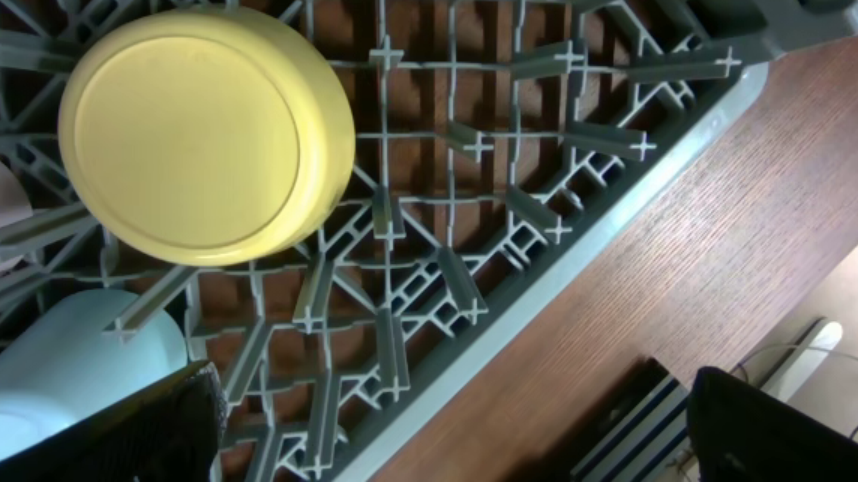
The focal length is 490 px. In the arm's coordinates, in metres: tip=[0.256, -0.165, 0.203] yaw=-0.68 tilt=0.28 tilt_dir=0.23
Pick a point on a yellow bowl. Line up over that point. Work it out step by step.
Yellow bowl: pixel (206, 126)
Spot straight below the gripper: (397, 204)
Gap right in the picture ≈ -0.076 m
Gap up in the picture ≈ 0.046 m
Picture right, in the arm's axes = (cos(yaw), sin(yaw)) = (cos(-0.68), sin(-0.68)) = (0.778, -0.629)
Picture up, in the arm's axes = (-sin(yaw), cos(yaw)) = (0.629, 0.778)
Move = gap right × picture right + gap up × picture up = -0.076 × (0.778, -0.629) + 0.046 × (0.629, 0.778) = (-0.030, 0.084) m
Target = tip + move = (0.256, -0.165) + (-0.030, 0.084) = (0.226, -0.081) m
Length of the move = √((-0.030)² + 0.084²) = 0.089 m
Lined up before the move (within 0.02 m)? 0.089 ≥ 0.02, so no
